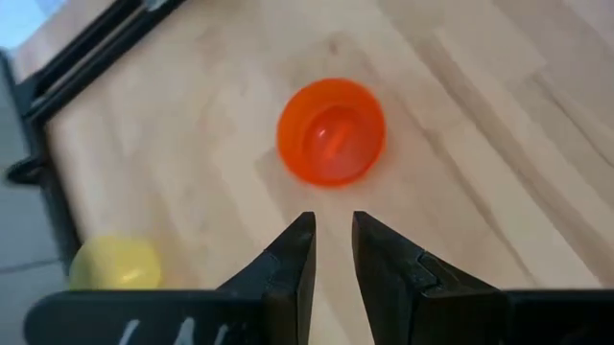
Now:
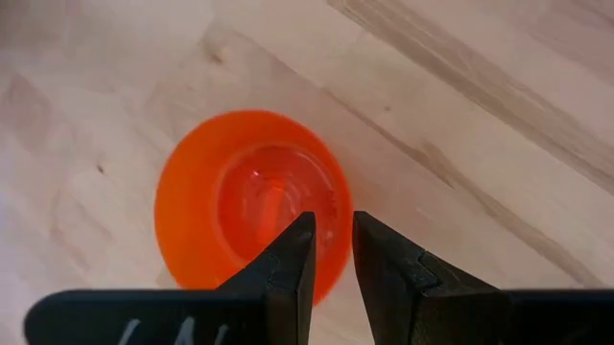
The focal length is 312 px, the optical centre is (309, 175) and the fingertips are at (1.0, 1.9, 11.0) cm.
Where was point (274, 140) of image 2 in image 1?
[350, 101]
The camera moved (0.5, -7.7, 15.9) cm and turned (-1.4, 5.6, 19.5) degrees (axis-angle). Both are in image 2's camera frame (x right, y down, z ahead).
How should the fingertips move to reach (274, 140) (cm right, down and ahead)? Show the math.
Match in image 1: (350, 101)
Lens distortion: small
With the camera's turn undone = (350, 101) rotated by (1.4, -5.6, -19.5) degrees = (292, 89)
Disparity in y = 89 − 140 = -51 px
Pixels from centre = 89 − 175 = -86 px
Depth = (focal length × move down − pixels from centre × move ahead) ÷ disparity = (312 × (-7.7) − (-86) × 15.9) ÷ (-51) = (-2402.4 − (-1367.4)) ÷ (-51) = -1035 ÷ (-51) = 20.3 cm
Right of the camera = (x − centre x) × depth ÷ focal length = (274 − 309) × 20.3 ÷ 312 = -2.3 cm
Down from the camera = (y − centre y) × depth ÷ focal length = (140 − 175) × 20.3 ÷ 312 = -2.3 cm
Offset = (right, down, depth) − fingertips = (-2.3, -2.3, 20.3) − (1.0, 1.9, 11.0) = (-3.3, -4.2, 9.3) cm
Between the fingers? no
